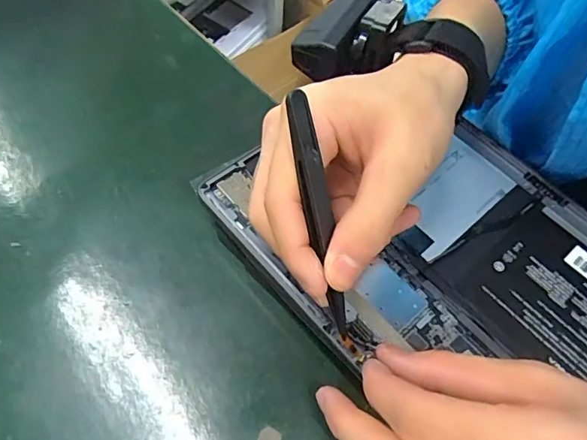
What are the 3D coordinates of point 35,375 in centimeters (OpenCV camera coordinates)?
(-13.2, 8.0, 22.9)

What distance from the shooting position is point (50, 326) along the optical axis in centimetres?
24.1

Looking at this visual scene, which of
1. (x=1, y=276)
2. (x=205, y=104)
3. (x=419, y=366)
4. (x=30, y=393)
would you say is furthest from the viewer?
(x=205, y=104)

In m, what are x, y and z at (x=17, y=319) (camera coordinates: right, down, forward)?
(-0.150, 0.054, 0.242)

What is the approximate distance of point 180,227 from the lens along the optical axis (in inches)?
11.05

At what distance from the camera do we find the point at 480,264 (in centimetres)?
25.7

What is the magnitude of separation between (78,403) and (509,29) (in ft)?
1.064

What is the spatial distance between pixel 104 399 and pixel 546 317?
0.228 metres

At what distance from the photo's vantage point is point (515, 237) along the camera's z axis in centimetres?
26.8

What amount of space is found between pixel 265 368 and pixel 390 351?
70 mm

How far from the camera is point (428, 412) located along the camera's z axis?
0.552 feet

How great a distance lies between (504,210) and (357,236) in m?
0.126

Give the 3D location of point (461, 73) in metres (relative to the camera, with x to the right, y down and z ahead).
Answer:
(0.084, -0.074, 0.241)

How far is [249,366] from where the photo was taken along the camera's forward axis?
24.3 centimetres

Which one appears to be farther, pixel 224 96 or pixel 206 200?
pixel 224 96

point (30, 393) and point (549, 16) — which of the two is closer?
point (30, 393)

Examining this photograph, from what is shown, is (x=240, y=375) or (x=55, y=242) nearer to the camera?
(x=240, y=375)

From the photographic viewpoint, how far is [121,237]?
0.272m

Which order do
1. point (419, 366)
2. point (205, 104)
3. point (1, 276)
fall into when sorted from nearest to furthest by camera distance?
point (419, 366), point (1, 276), point (205, 104)

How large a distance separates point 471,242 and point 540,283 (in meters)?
0.040

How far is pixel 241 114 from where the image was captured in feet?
1.068

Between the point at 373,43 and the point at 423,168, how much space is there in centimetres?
9.1

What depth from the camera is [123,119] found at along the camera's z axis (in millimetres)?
317
